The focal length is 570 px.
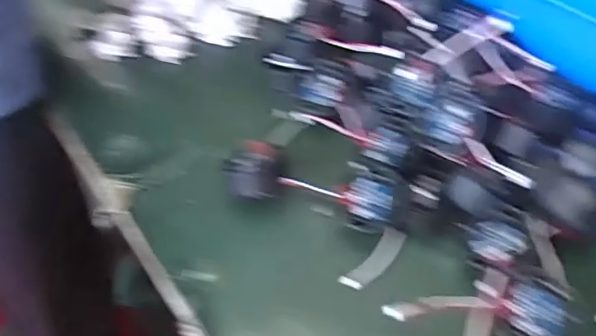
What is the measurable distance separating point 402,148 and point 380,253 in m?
0.093

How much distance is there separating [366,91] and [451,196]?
5.39 inches

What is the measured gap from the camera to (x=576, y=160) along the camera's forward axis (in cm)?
44.0

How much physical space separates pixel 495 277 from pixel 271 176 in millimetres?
189

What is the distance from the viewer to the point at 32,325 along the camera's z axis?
73.1 centimetres

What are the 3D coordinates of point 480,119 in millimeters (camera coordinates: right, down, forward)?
(142, -37, 446)

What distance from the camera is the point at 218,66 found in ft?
2.090

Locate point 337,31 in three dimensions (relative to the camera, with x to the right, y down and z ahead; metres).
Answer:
(0.042, -0.147, 0.619)

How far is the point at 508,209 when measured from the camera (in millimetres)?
432

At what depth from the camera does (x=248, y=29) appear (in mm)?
655

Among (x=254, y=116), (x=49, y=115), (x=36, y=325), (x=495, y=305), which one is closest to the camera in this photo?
(x=495, y=305)

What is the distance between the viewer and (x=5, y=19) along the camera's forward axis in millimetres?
555

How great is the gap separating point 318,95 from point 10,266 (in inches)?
16.27

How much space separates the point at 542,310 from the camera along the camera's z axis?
0.376m

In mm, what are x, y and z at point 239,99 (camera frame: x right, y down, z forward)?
(-64, -75, 631)

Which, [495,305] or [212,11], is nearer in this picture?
[495,305]

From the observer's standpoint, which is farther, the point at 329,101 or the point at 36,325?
the point at 36,325

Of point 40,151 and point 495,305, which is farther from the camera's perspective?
point 40,151

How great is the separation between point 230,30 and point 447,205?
339 mm

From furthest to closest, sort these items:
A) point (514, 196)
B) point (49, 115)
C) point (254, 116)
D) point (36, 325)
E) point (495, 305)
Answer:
point (36, 325) → point (254, 116) → point (49, 115) → point (514, 196) → point (495, 305)

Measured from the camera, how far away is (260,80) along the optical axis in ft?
2.113

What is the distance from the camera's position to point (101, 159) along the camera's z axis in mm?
518

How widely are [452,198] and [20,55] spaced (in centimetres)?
45.0
